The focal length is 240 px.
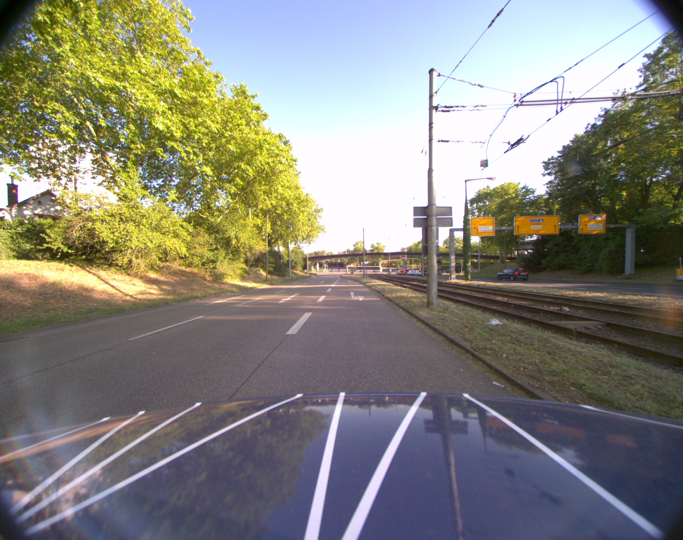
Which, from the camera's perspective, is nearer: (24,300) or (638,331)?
(638,331)

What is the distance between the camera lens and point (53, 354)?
540 cm

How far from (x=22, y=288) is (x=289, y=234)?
1416 inches

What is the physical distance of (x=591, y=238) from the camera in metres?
31.9

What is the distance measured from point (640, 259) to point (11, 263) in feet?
167

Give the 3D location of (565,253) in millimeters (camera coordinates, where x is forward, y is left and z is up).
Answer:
(35635, -33053, 2813)

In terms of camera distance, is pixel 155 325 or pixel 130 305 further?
pixel 130 305

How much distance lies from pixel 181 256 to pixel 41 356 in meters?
11.4

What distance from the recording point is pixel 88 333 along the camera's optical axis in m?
7.22

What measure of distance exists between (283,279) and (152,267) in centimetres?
2635

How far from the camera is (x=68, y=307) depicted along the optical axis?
10.0 m

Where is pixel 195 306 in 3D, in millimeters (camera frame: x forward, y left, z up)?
(12765, 7858, -1793)

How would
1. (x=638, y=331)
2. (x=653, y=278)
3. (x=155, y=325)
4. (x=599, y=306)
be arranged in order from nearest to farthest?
(x=638, y=331)
(x=155, y=325)
(x=599, y=306)
(x=653, y=278)

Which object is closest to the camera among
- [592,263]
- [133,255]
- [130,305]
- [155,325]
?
[155,325]

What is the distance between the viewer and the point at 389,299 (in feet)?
38.5

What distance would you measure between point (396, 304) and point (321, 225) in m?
61.4

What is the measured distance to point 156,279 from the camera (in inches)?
669

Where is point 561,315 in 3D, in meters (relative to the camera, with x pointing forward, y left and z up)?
(8.12, -7.39, -1.46)

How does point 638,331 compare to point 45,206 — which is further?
point 45,206

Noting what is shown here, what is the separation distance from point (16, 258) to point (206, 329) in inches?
702

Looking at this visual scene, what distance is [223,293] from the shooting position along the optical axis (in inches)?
711

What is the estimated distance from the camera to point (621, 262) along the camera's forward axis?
28722 millimetres

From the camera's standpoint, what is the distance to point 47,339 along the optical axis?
266 inches
